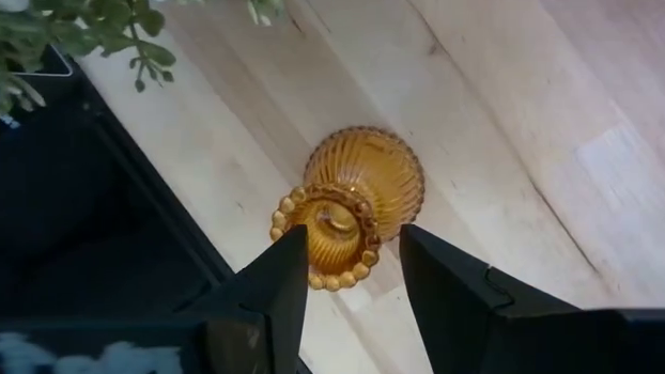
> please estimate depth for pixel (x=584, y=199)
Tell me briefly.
0.175 m, roughly.
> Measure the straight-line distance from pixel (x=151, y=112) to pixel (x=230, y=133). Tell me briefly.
Close to 0.059 m.
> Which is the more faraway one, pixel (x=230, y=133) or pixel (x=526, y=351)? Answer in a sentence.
Pixel (x=230, y=133) sits farther back.
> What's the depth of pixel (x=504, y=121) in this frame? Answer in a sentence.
I'd estimate 0.177 m.
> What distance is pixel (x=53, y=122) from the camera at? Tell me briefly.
Estimated at 0.236 m.
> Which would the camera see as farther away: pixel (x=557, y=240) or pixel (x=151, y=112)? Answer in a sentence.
Pixel (x=151, y=112) is further away.
